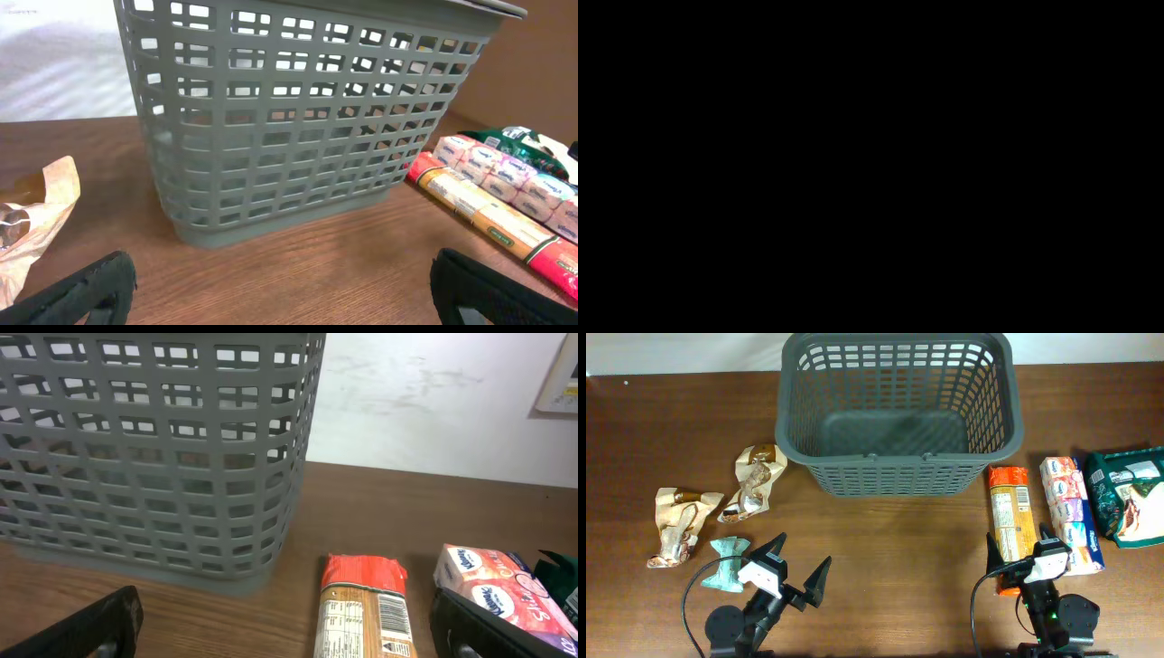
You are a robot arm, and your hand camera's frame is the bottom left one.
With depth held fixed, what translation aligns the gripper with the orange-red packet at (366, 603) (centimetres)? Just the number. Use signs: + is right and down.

(7.4, 13.4)

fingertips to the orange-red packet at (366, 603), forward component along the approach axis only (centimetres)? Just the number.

13.5

